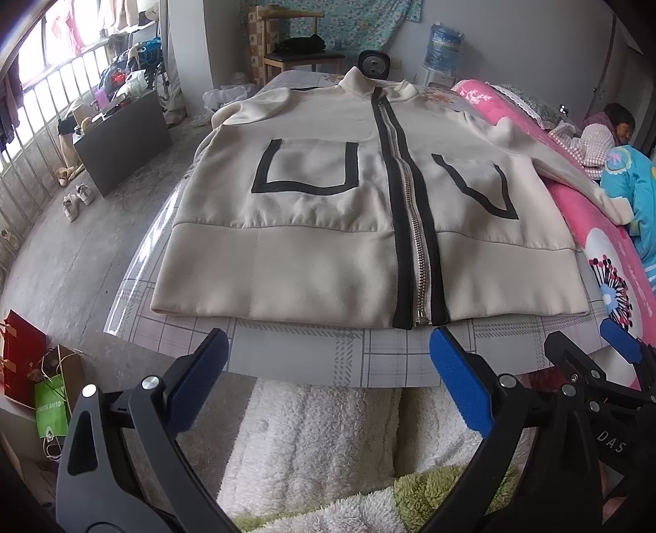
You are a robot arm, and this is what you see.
point (167, 78) vs point (344, 237) farther ... Point (167, 78).
Distance (point (494, 309), point (484, 143)) ... 35.0 centimeters.
point (298, 412) camera depth ... 17.2 centimeters.
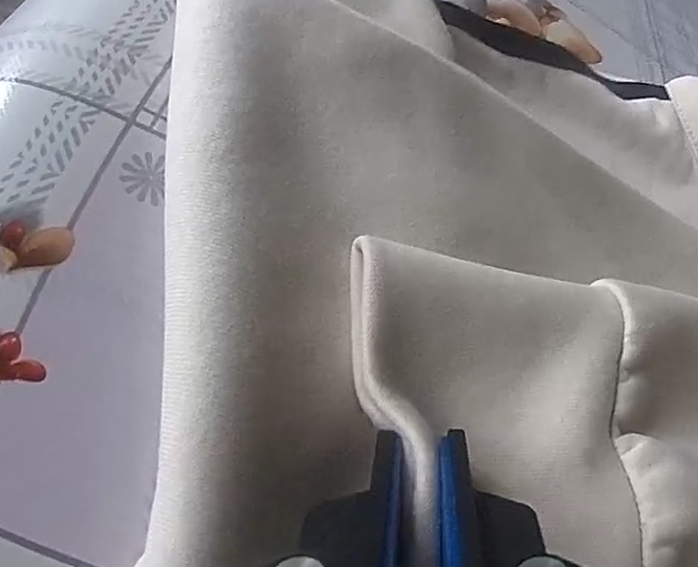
point (362, 524) vs point (240, 283) farther ... Point (240, 283).
Distance (point (463, 237), point (522, 437)) ... 5.3 centimeters.
point (530, 255) camera depth ... 16.3 centimeters.
